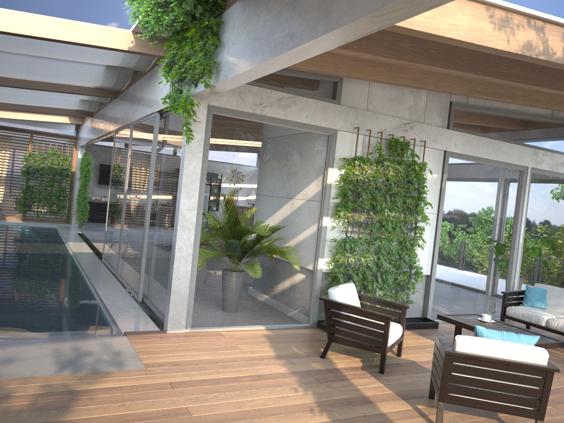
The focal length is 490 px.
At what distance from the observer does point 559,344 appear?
5381 mm

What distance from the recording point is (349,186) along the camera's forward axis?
251 inches

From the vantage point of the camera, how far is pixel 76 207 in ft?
53.2

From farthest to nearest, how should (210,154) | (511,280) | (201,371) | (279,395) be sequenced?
(511,280) → (210,154) → (201,371) → (279,395)

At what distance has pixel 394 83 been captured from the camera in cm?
628

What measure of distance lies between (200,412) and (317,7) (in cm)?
300

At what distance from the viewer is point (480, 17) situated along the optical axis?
4430 millimetres

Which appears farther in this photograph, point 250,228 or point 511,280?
point 511,280

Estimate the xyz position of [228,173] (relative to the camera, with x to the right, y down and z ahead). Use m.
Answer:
(-0.64, -0.45, 5.85)

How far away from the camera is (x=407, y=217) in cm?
685

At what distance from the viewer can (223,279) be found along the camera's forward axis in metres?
5.92

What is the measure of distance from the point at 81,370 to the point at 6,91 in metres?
8.58

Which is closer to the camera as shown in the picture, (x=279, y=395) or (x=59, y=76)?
(x=279, y=395)

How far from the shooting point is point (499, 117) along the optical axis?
7.97 meters

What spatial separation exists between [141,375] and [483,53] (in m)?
5.05

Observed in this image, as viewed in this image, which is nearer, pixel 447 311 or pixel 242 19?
pixel 242 19

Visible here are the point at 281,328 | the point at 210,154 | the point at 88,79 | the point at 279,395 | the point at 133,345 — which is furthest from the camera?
the point at 88,79

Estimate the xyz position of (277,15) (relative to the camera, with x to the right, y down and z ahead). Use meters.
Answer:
(-0.04, -1.47, 3.67)

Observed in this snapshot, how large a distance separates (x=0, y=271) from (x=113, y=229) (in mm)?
1999

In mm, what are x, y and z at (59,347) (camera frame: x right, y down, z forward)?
(-2172, 1323, 4761)

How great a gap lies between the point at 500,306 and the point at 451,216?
78.5 inches

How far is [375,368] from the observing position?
5.11 metres

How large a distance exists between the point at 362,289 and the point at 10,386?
4301 mm
